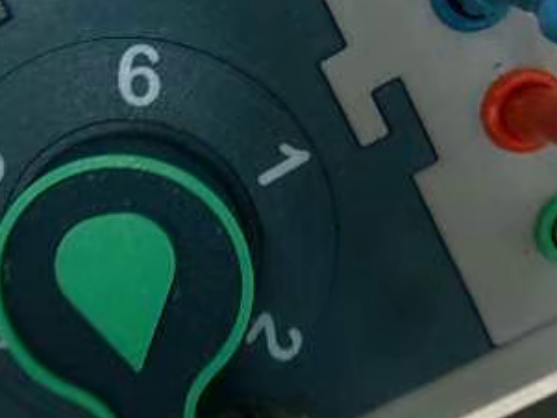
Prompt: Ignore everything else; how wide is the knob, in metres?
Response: 0.04 metres

